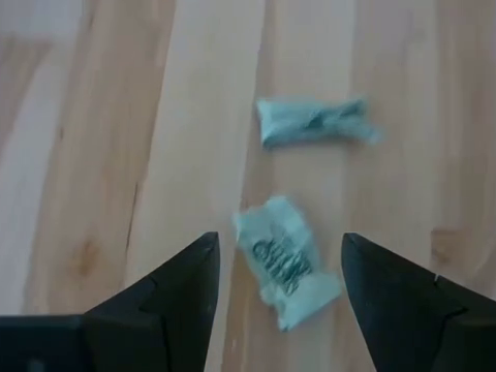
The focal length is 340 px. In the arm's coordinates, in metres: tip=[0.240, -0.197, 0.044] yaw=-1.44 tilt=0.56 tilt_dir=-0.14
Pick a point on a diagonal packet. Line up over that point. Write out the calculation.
Diagonal packet: at (282, 258)
Spot straight below the gripper: (264, 248)
Gap right in the picture ≈ 0.008 m
Gap up in the picture ≈ -0.004 m
Picture right, in the arm's axes = (cos(yaw), sin(yaw)) = (cos(-1.44), sin(-1.44)) = (0.130, -0.991)
Picture up, in the arm's axes = (-sin(yaw), cos(yaw)) = (0.991, 0.130)
Move = gap right · picture right + gap up · picture up = 0.008 · (0.130, -0.991) + (-0.004) · (0.991, 0.130) = (-0.003, -0.008) m
New position = tip + move = (0.240, -0.197) + (-0.003, -0.008) = (0.237, -0.205) m
Length of the move = √((-0.003)² + (-0.008)²) = 0.009 m
Lined up before moving (within 0.02 m)? 0.009 < 0.02, so yes
